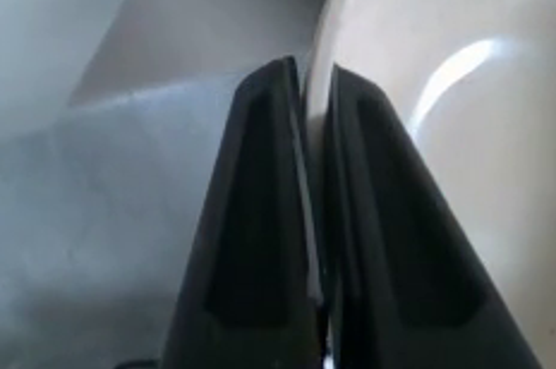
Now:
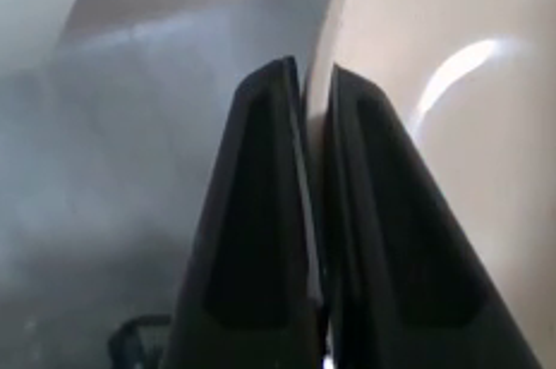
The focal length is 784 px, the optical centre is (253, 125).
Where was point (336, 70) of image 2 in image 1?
on the gripper
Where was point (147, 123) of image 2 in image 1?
[143, 181]
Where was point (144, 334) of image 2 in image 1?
out of view
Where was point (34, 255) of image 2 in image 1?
[34, 302]
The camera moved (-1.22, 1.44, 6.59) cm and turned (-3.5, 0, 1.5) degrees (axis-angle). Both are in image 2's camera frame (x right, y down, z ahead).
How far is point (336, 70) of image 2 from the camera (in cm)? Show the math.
Match in image 1: it moves with the camera, so can't triangulate
Estimated depth: about 10.7 cm
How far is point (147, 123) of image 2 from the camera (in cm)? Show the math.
Match in image 1: (143, 181)
Lens distortion: small
With the camera's turn undone = (143, 181) rotated by (3.5, 0, -1.5) degrees = (144, 136)
Parallax in y = 136 - 123 = 13 px
Pixels from centre = 136 - 125 = 11 px
Depth = (focal length * move down - pixels from centre * move ahead) / parallax = (784 * 1.44 - 11 * 6.59) / 13 = (1128.96 - 72.49) / 13 = 1056.47 / 13 = 81.3 cm
